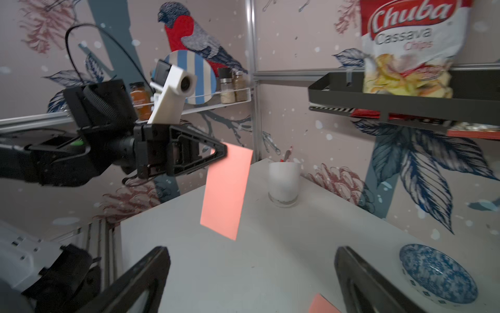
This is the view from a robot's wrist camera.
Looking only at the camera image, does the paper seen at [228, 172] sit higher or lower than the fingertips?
higher
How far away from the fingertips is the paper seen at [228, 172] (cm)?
14.3 cm
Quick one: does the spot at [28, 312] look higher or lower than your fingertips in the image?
lower
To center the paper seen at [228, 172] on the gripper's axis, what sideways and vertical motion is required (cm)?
left: 3.1 cm / down: 3.5 cm
